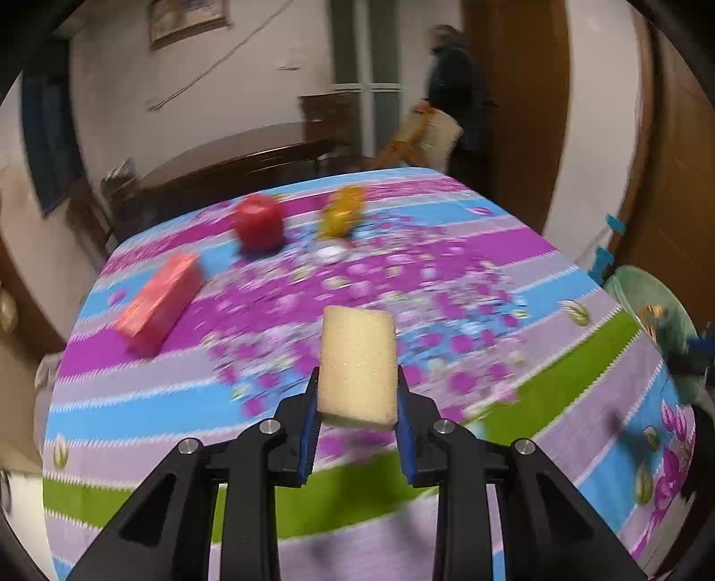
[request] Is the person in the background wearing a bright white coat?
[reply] No, the person in the background is wearing dark clothing.
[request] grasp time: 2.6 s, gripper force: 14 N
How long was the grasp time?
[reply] The grasp time was 2.6 s.
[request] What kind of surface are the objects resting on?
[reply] A table with a striped, floral cloth
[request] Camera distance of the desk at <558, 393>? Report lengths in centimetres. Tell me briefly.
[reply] Roughly 17.8 cm.
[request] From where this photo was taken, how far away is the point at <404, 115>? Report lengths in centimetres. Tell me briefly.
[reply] About 196.4 cm.
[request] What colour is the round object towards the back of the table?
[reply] Red
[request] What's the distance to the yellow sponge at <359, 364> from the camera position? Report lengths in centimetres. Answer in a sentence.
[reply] It's 10.0 cm away.
